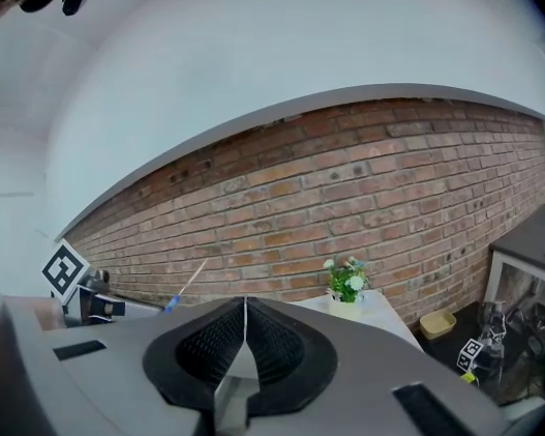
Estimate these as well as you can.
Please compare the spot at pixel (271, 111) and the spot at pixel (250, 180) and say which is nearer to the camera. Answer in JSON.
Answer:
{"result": "spot at pixel (271, 111)"}
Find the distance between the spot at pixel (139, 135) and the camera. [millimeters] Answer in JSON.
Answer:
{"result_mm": 460}
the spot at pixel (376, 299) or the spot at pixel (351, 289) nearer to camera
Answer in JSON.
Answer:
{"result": "spot at pixel (351, 289)"}
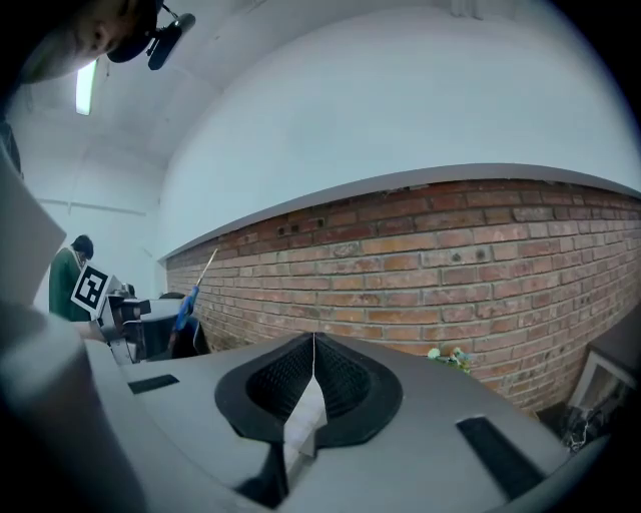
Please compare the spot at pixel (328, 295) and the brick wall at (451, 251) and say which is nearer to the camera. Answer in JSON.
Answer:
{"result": "brick wall at (451, 251)"}
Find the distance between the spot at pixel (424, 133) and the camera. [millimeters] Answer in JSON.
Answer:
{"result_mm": 287}
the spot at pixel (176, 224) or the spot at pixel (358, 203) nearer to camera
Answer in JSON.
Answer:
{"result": "spot at pixel (358, 203)"}
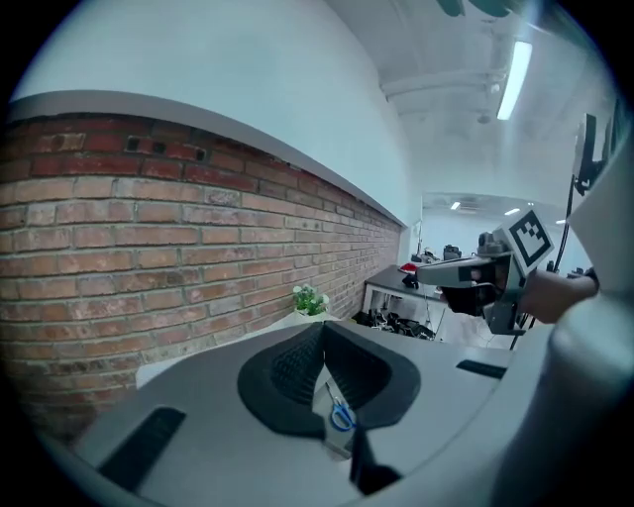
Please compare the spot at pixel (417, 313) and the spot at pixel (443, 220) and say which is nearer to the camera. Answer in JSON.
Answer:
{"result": "spot at pixel (417, 313)"}
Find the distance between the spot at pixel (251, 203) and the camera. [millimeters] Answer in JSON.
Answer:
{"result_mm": 476}
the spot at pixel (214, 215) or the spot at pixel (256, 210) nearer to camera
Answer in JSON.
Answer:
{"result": "spot at pixel (214, 215)"}
